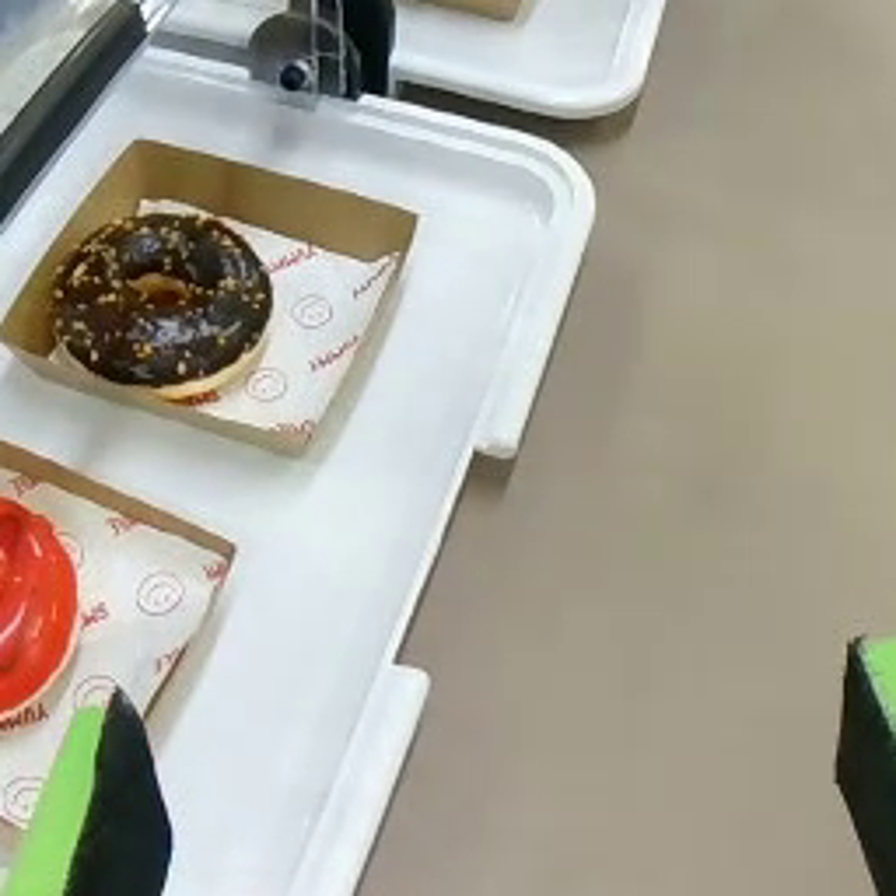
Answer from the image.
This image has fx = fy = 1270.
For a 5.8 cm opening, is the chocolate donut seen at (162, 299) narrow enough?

No

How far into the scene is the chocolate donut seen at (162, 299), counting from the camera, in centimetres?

Somewhere near 52.2 cm.

